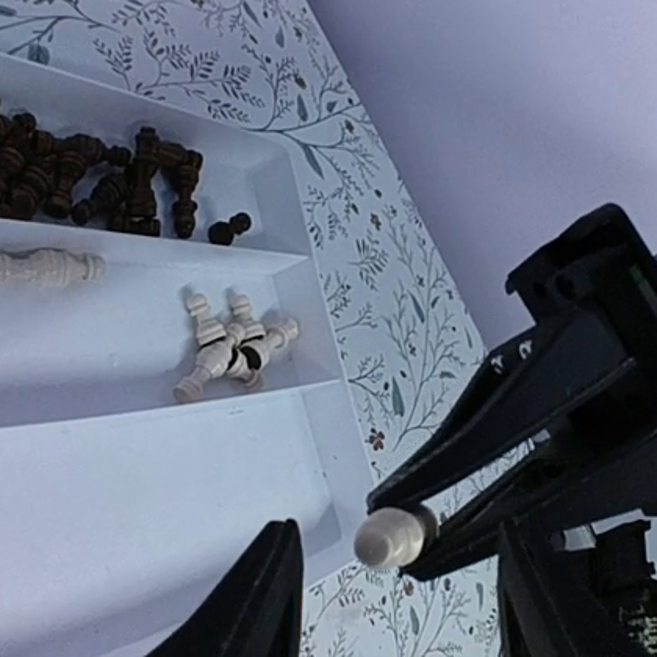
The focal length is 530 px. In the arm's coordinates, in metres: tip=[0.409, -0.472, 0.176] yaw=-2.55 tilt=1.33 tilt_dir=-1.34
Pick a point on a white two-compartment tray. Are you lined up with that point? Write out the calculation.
White two-compartment tray: pixel (78, 507)
Spot straight below the gripper: (60, 551)
Error right in the image ≈ 0.004 m
Error up in the image ≈ 0.022 m
Image right, in the arm's axes = (cos(yaw), sin(yaw)) = (cos(-2.55), sin(-2.55)) = (-0.830, -0.558)
Image up, in the arm's axes = (-sin(yaw), cos(yaw)) = (0.558, -0.830)
Move = error right · image right + error up · image up = 0.004 · (-0.830, -0.558) + 0.022 · (0.558, -0.830) = (0.009, -0.020) m
New position = tip + move = (0.409, -0.472) + (0.009, -0.020) = (0.418, -0.492) m
Length of the move = √(0.009² + (-0.020)²) = 0.022 m
Lined up (within 0.02 m)? 0.022 ≥ 0.02, so no
